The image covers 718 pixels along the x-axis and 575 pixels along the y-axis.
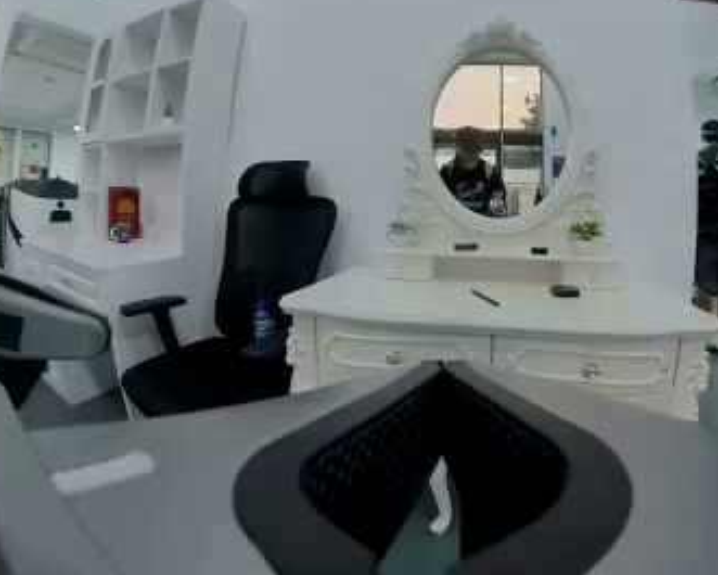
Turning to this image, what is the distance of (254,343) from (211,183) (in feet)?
3.016

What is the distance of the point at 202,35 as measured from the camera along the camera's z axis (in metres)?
1.174

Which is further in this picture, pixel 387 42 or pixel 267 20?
pixel 267 20

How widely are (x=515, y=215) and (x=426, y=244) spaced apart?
0.999ft

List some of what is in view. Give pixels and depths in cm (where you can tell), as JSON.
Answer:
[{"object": "oval mirror", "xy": [499, 139]}, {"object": "white dressing table", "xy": [499, 307], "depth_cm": 70.7}, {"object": "person", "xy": [716, 228]}, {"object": "black chair", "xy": [244, 289], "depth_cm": 132.9}]

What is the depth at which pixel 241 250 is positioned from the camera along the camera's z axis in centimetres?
134.8

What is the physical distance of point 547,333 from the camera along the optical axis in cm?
58.4

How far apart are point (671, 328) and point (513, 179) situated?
2.157ft

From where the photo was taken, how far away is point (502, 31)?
0.748m

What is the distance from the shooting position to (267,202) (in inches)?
51.10

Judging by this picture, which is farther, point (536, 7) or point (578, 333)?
point (536, 7)

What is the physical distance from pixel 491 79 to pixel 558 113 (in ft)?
0.853

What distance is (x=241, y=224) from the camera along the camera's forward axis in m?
1.361

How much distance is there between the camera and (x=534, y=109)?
0.840m

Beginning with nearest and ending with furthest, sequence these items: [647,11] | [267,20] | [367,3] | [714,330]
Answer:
1. [714,330]
2. [647,11]
3. [367,3]
4. [267,20]

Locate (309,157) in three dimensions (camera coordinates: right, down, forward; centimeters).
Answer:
(-21.7, -50.9, 127.0)

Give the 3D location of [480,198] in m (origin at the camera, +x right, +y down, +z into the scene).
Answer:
(0.387, -0.281, 0.978)

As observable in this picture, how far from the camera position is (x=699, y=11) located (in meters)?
1.385
